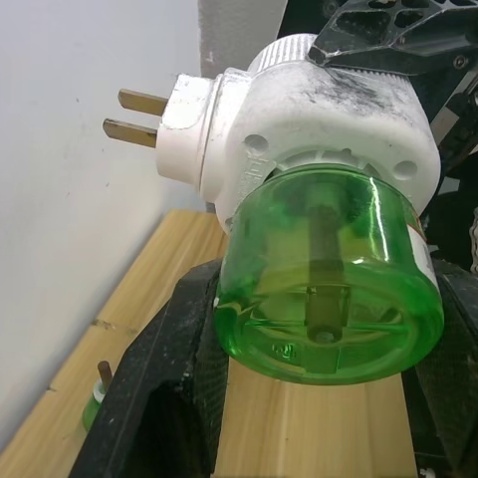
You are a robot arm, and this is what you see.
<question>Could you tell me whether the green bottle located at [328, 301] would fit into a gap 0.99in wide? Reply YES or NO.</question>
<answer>NO</answer>
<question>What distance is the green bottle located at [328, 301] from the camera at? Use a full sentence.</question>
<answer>The distance between the camera and the green bottle located at [328, 301] comes out to 2.5in.</answer>
